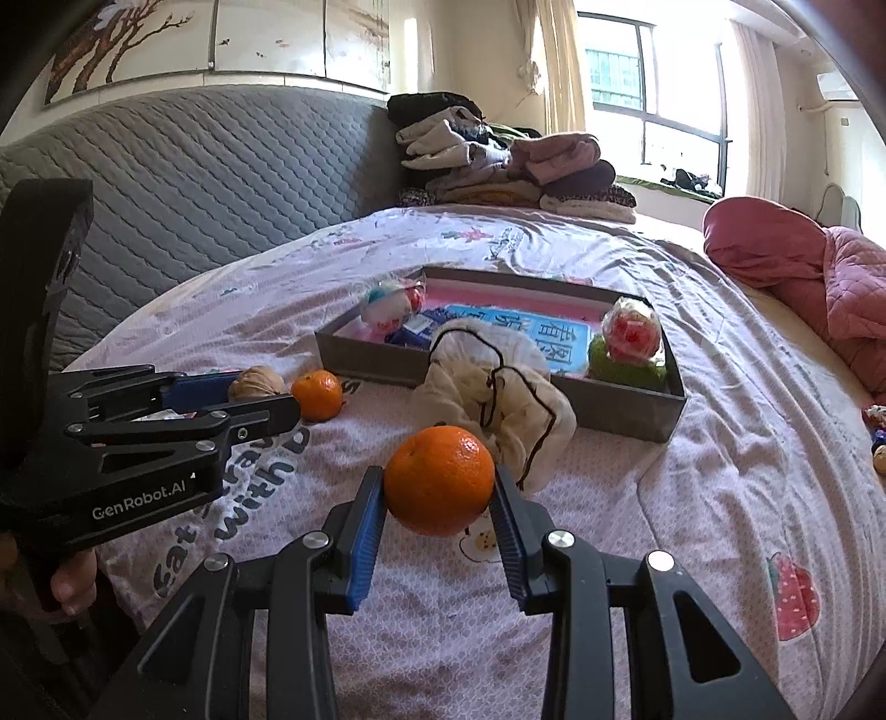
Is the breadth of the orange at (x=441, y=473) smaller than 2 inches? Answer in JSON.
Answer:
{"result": true}
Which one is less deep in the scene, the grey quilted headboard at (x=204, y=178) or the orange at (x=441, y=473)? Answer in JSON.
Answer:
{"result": "orange"}
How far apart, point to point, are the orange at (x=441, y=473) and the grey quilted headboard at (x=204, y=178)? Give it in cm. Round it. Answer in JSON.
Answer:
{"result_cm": 92}
